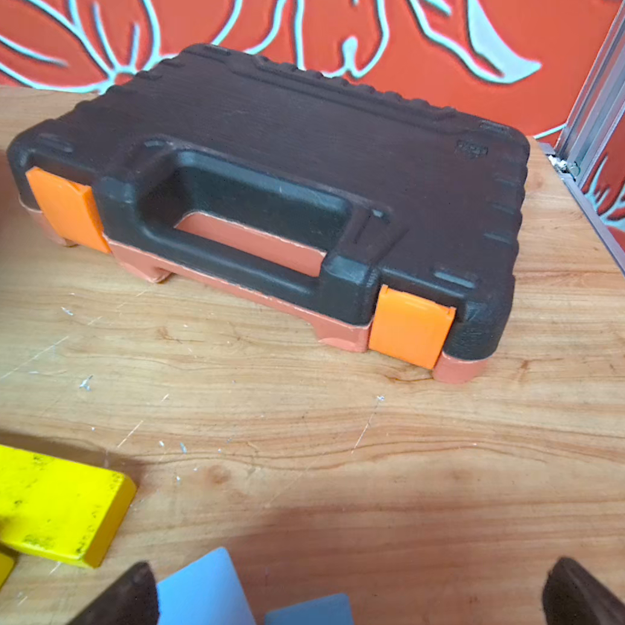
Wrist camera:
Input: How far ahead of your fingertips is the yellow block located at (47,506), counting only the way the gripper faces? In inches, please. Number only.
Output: 1.8
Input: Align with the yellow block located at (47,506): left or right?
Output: left
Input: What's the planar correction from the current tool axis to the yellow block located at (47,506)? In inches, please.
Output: left by 4.5; down by 1.0
